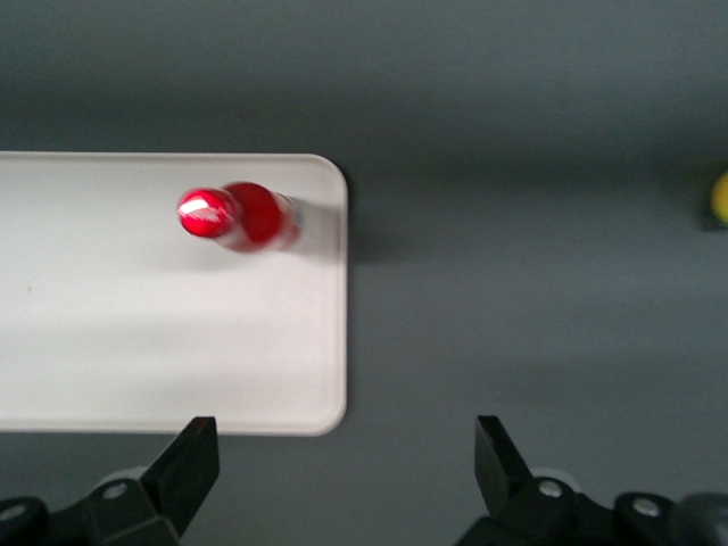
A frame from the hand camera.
The off-center distance of the tray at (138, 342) from the gripper centerline is 22 centimeters to the left.
Along the tool axis, the tray sits beyond the tool tip by 26 centimeters.
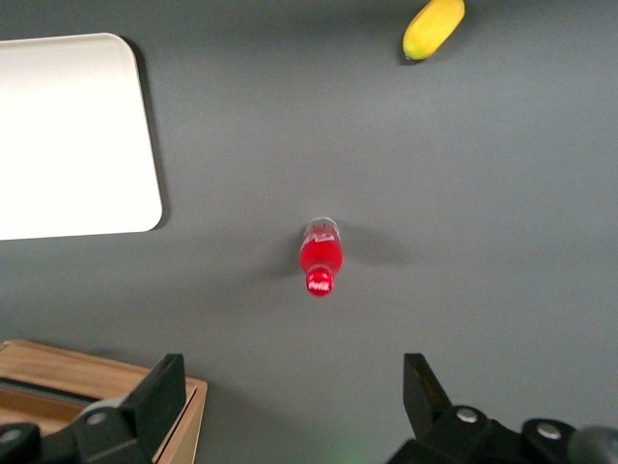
Along the tool axis, the coke bottle at (320, 254) sits beyond the tool tip by 26 centimeters.
